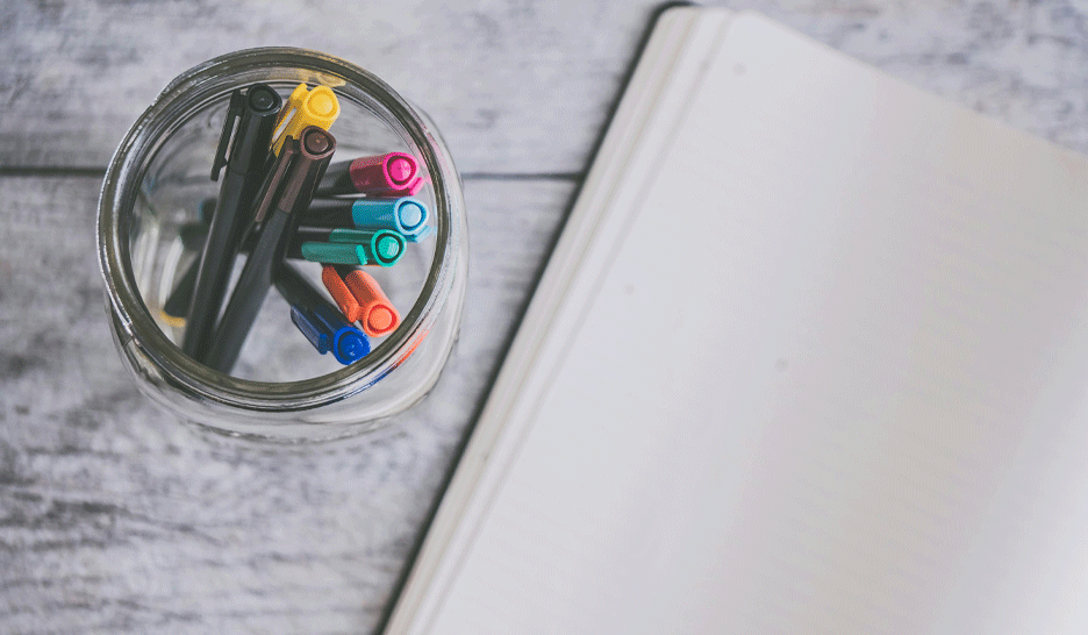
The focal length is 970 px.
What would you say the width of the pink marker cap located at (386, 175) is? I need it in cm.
1.0 cm
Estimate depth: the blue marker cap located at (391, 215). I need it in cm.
22.7 cm
